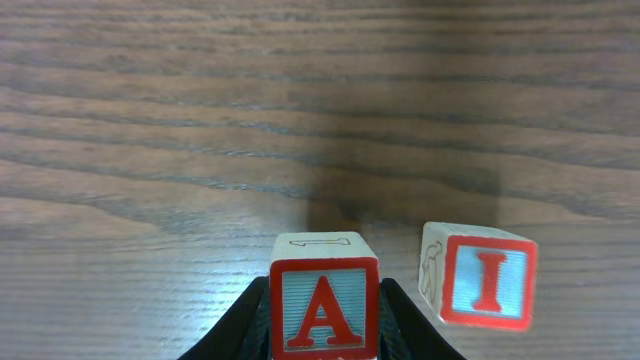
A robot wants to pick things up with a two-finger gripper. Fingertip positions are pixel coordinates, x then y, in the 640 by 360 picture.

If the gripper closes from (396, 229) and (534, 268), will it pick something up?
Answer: Yes

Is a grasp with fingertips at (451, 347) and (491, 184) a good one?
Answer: Yes

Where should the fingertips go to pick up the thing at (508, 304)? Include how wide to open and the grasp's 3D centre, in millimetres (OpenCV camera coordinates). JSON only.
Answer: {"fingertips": [[406, 195], [512, 332]], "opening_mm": 69, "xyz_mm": [54, 33, 129]}

